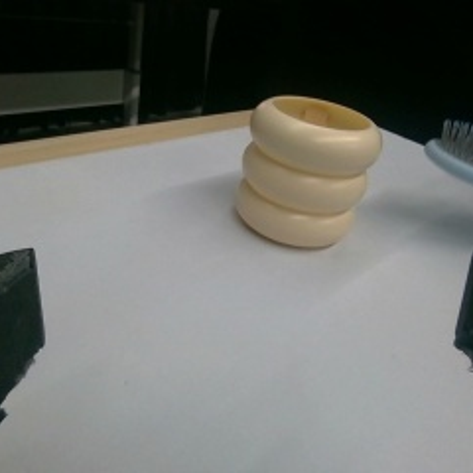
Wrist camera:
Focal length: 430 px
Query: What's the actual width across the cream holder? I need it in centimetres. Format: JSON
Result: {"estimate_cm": 9.8}
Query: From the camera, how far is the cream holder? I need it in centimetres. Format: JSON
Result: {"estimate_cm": 30.1}
